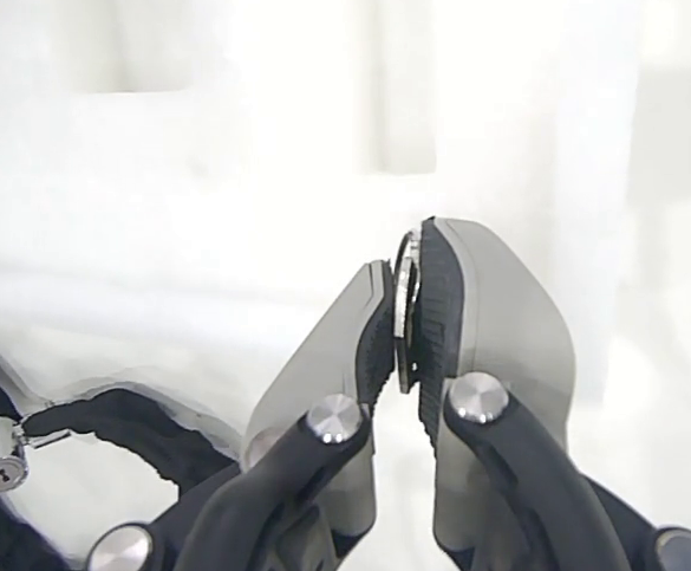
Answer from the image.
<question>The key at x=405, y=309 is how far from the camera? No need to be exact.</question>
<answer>Approximately 5 in.</answer>
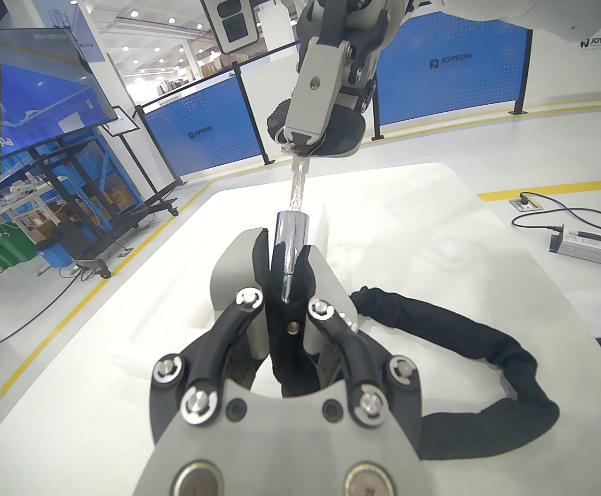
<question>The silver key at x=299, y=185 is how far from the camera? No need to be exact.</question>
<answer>Approximately 5 in.</answer>
